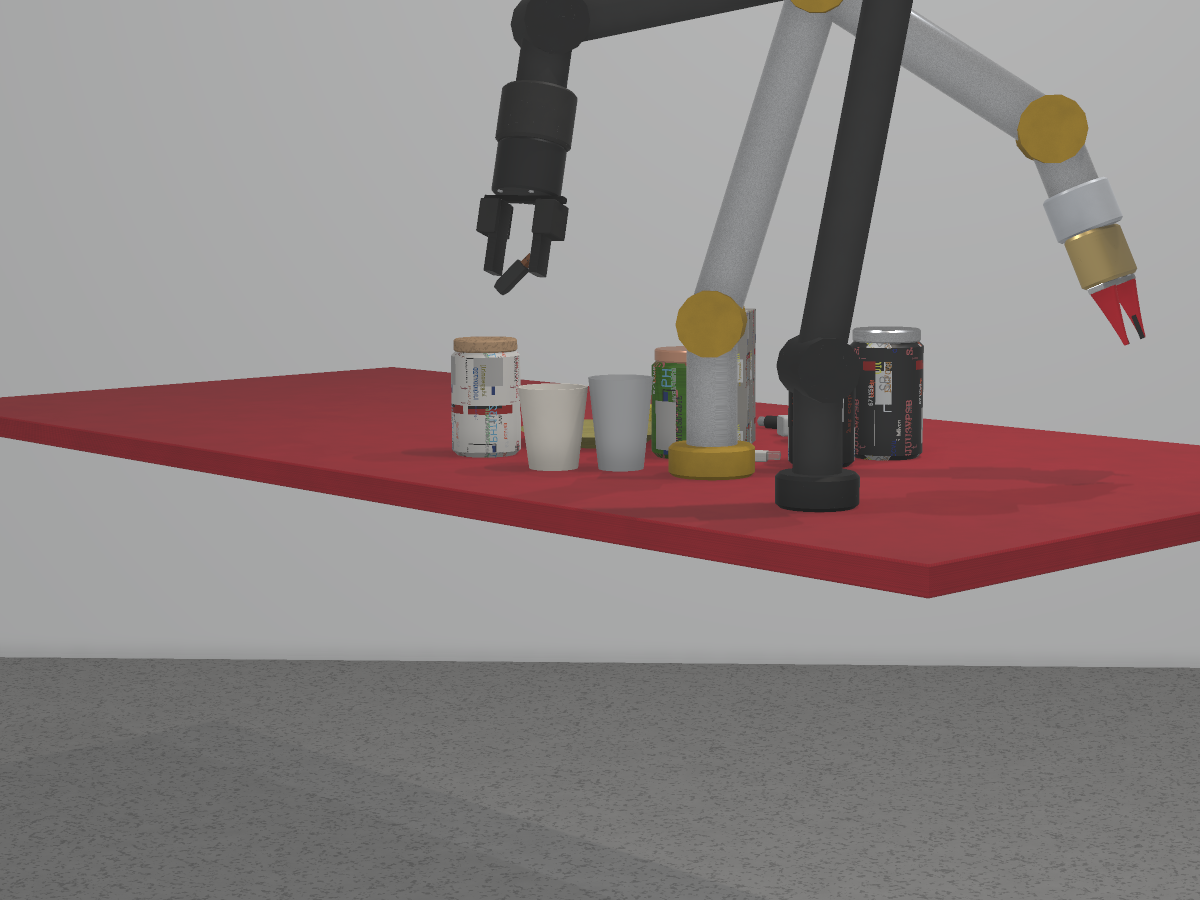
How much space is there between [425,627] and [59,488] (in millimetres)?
940

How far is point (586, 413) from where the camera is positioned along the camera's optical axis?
10.064ft

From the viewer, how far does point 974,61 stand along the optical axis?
91.37 inches

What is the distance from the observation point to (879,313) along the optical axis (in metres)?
4.988

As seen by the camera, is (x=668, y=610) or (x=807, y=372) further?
(x=668, y=610)

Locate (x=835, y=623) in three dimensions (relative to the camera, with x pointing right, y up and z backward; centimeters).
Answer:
(55.6, -41.0, -508.5)

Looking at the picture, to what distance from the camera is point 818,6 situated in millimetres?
2302

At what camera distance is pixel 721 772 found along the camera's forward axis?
4173 millimetres

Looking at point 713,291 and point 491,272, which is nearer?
point 491,272

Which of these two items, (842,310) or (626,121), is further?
(626,121)

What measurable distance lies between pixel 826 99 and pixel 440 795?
6.219 ft

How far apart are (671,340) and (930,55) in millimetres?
2721

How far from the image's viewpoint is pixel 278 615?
16.962 feet

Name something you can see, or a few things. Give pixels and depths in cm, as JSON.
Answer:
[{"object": "jar", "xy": [889, 393], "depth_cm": 251.8}, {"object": "plug", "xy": [766, 455], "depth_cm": 252.6}]

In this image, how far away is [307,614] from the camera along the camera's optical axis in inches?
203.35

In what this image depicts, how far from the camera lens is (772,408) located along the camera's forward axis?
3.121m

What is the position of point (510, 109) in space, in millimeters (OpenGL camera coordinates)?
(-86, 328, -2073)

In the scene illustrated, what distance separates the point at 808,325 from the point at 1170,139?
3017 mm
